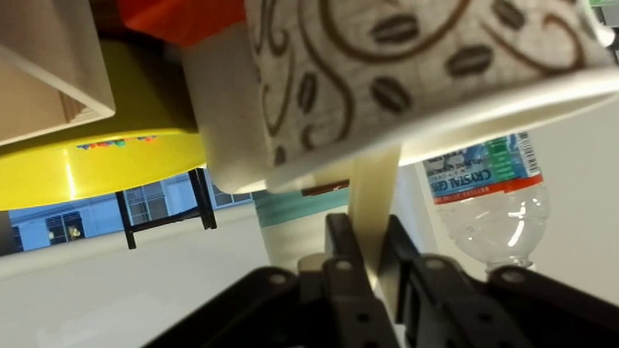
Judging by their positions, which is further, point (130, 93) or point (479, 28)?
point (130, 93)

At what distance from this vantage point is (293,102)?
0.329 feet

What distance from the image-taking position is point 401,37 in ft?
0.291

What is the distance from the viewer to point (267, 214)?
45.0 cm

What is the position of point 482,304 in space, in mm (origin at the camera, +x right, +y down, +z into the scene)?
(37, 28, 104)

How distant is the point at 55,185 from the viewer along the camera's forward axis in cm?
34.4

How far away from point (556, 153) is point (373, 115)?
1.486 metres

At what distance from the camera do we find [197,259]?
1.001m

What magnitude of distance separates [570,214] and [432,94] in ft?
4.859

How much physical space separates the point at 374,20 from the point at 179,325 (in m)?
0.074

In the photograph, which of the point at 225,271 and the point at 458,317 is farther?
the point at 225,271

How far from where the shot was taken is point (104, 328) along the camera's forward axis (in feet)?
2.776

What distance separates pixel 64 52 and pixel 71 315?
79.0cm

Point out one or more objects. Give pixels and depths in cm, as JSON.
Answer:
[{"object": "cutlery", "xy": [375, 185], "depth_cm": 14.5}]

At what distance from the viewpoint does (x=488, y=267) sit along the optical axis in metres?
0.298

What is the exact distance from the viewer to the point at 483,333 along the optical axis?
0.095 metres

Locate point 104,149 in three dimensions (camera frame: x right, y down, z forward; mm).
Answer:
(-157, -19, 354)

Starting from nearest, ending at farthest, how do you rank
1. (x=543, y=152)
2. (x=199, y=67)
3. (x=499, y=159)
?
(x=199, y=67) → (x=499, y=159) → (x=543, y=152)
